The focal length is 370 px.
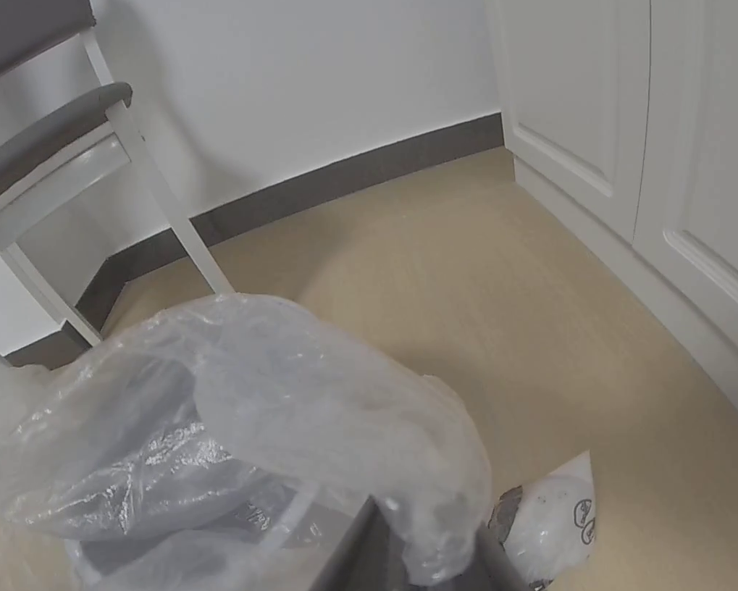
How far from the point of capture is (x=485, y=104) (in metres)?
0.842

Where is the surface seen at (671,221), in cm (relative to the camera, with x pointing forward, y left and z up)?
(31.9, -32.1, 7.8)

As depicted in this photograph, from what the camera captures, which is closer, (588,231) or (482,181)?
(588,231)

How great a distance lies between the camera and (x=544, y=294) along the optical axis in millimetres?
514

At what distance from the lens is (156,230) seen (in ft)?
3.063

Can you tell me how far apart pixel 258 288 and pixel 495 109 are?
0.716m

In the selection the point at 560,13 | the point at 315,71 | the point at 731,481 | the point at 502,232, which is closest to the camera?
the point at 731,481

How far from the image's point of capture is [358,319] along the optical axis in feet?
1.967

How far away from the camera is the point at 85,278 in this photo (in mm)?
839

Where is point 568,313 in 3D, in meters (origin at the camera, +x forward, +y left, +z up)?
(0.474, -0.277, -0.027)

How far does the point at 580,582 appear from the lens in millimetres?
253

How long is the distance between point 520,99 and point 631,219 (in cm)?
31.2

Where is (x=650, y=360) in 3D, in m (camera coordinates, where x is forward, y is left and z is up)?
(0.380, -0.343, -0.083)

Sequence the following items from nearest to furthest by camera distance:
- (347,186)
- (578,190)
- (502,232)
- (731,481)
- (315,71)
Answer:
(731,481) < (578,190) < (502,232) < (315,71) < (347,186)

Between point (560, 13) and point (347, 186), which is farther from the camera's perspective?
point (347, 186)

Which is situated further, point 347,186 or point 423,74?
point 347,186

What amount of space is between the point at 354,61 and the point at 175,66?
39.8 cm

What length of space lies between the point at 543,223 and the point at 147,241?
97.5cm

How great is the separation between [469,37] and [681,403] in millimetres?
841

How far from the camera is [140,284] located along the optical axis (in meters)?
0.960

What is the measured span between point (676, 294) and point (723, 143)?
20.3 cm

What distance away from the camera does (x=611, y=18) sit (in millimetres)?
280

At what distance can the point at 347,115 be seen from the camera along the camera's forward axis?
0.825 metres
